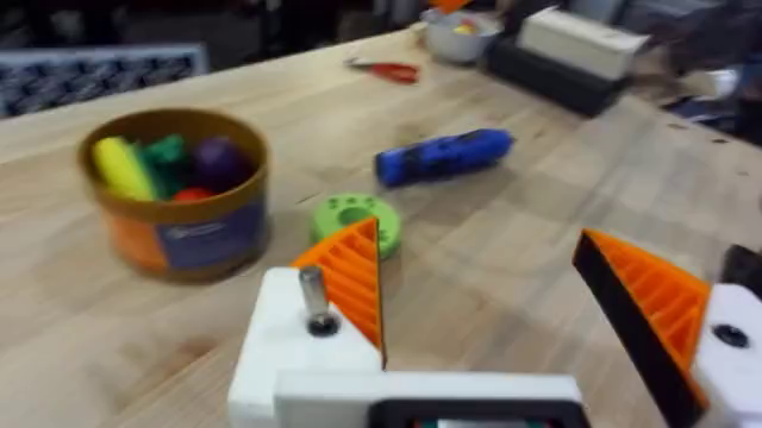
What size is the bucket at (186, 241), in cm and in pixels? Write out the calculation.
Real size ~ 15.1 cm
Edges: (173, 109), (173, 278)
Size in pixels = 278 - 109 = 169 px
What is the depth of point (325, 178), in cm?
50.4
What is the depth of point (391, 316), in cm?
37.2
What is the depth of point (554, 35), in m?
0.772
